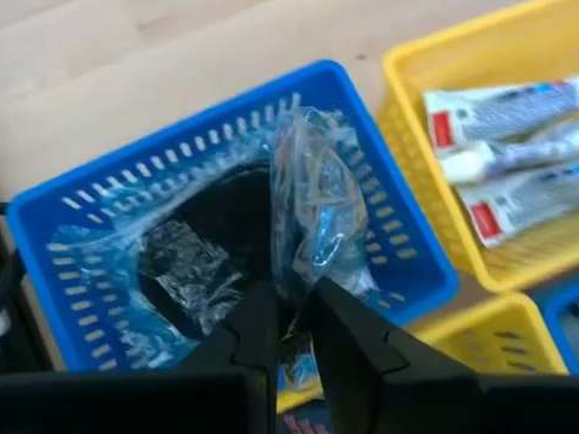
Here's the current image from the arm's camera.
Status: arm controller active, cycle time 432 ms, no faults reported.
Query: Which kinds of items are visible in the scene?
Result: Plastic baskets, tubes, clear plastic packaging, a black object and a gripper
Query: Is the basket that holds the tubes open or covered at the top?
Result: Open at the top
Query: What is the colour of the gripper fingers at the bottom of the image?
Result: Black
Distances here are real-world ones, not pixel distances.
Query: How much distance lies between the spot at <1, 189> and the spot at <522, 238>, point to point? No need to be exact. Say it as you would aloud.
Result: two hundred eighty-eight millimetres
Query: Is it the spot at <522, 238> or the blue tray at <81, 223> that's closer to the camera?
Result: the blue tray at <81, 223>
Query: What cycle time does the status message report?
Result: The reported cycle time is 432 ms.
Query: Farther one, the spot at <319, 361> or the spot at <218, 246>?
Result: the spot at <218, 246>
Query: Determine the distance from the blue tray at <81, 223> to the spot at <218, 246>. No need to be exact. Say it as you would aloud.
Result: sixty-two millimetres
